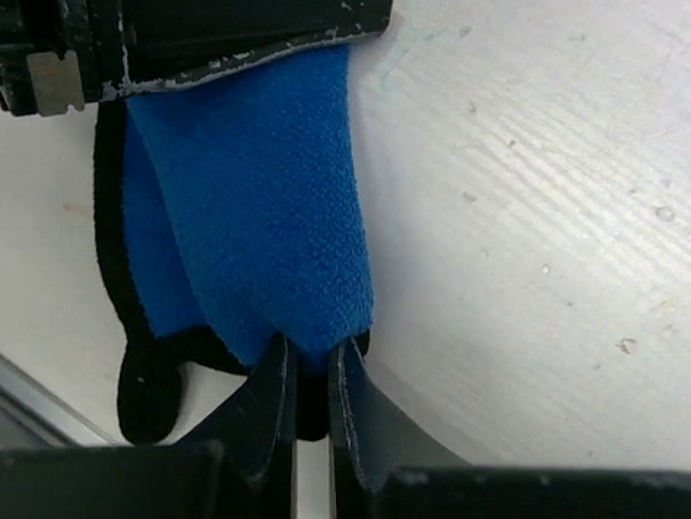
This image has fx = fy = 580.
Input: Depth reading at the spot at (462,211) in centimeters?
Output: Close to 16.0 cm.
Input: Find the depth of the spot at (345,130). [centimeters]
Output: It's 15.4 cm away.
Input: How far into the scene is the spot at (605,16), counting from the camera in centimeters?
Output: 15.2 cm from the camera.
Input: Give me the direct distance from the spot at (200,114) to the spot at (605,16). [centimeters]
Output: It comes to 10.7 cm.
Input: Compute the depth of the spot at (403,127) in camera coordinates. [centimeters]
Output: About 16.1 cm from the camera.
